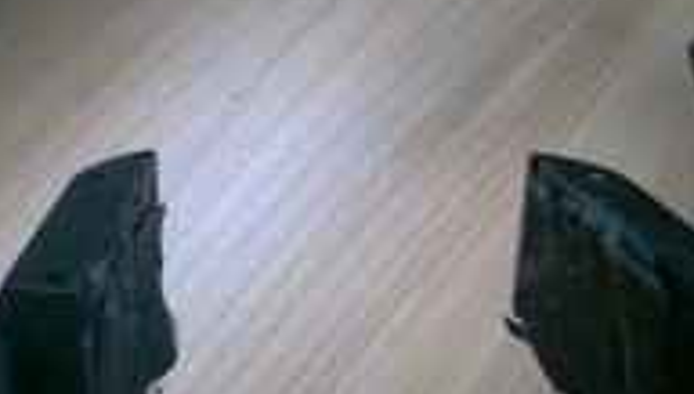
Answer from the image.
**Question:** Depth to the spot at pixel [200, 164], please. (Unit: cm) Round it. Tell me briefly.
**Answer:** Along the camera's viewing axis, the spot at pixel [200, 164] is 21 cm out.

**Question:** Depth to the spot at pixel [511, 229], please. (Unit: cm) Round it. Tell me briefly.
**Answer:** Along the camera's viewing axis, the spot at pixel [511, 229] is 23 cm out.

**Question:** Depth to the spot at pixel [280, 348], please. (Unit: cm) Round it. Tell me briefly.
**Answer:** Along the camera's viewing axis, the spot at pixel [280, 348] is 20 cm out.

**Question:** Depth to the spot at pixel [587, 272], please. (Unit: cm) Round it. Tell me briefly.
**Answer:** Along the camera's viewing axis, the spot at pixel [587, 272] is 9 cm out.

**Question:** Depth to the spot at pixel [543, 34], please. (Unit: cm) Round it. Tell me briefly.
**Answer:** Along the camera's viewing axis, the spot at pixel [543, 34] is 27 cm out.

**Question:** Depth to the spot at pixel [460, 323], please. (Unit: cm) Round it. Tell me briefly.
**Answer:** Along the camera's viewing axis, the spot at pixel [460, 323] is 21 cm out.

